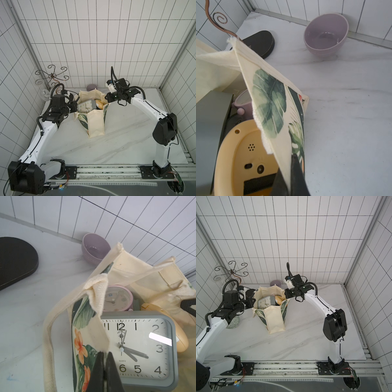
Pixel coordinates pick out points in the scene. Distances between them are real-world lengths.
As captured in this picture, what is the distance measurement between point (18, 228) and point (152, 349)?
1.560 feet

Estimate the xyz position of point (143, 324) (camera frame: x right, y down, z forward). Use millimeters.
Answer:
(65, 41, 153)

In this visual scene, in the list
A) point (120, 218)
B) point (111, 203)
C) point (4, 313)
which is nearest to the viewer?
point (4, 313)

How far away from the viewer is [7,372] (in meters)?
0.234

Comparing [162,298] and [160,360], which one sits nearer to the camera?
[160,360]

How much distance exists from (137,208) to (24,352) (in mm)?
522

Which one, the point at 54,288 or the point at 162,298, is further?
the point at 54,288

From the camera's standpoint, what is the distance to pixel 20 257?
0.315 meters

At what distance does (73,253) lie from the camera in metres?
0.419

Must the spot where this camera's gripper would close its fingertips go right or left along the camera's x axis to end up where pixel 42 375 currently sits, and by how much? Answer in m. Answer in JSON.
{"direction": "left", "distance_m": 0.129}

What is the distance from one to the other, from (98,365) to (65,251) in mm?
402

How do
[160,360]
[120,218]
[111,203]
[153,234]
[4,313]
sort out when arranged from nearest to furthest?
[160,360] → [4,313] → [111,203] → [120,218] → [153,234]

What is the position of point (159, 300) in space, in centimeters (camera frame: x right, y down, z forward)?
(12.8, 1.2, 22.2)

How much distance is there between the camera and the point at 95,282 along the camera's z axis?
0.106m

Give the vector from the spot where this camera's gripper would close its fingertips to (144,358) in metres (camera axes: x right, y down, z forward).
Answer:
(0.060, 0.034, 0.055)

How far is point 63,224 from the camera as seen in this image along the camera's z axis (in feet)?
1.389

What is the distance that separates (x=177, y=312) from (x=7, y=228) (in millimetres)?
510

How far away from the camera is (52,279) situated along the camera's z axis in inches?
13.64

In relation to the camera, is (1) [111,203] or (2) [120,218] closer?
(1) [111,203]

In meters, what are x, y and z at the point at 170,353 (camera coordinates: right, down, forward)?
(0.099, 0.076, 0.146)

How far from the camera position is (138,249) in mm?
541

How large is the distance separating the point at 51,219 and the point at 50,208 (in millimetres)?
33

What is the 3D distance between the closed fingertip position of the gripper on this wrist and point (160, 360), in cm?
10.2

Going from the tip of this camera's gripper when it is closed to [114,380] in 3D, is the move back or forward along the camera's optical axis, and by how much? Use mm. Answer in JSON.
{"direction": "back", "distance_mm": 32}

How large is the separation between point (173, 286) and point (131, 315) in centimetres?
11.3

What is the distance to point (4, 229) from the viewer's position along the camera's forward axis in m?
0.345

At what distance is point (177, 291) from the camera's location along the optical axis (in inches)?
7.84
